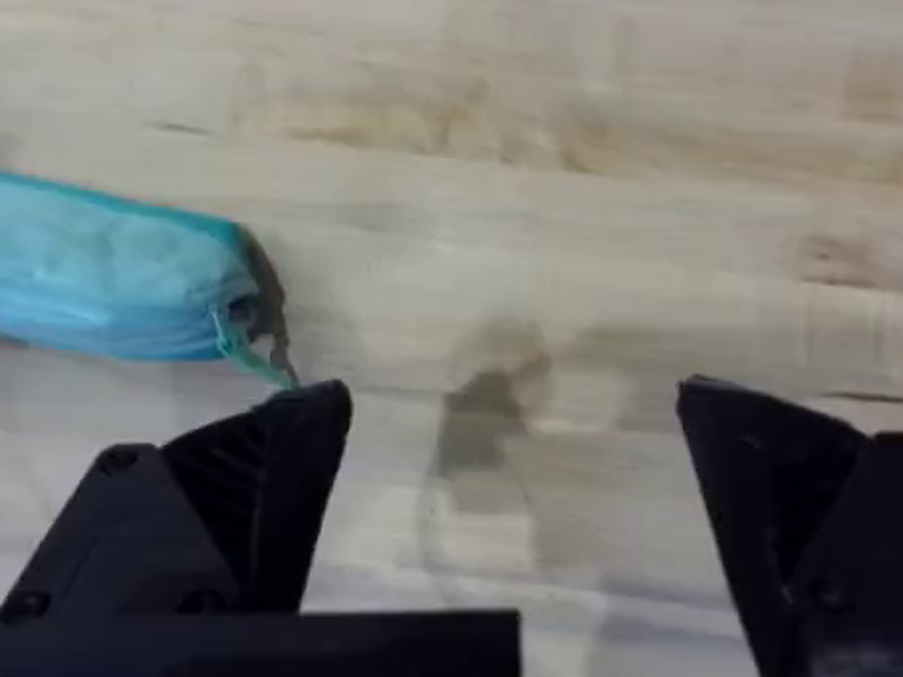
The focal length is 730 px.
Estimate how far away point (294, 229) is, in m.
0.40
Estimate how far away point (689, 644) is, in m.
0.38
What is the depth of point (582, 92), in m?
0.40
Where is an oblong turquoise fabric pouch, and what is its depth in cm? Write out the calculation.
Pixel: (66, 267)
Edge pixels: (48, 344), (79, 190)
Apparent size = √((79 - 48)² + (344 - 190)²) = 157 px
True size ≈ 8.2 cm
Depth = focal length · true size / apparent size = 730 · 8.2 / 157 = 38.1 cm
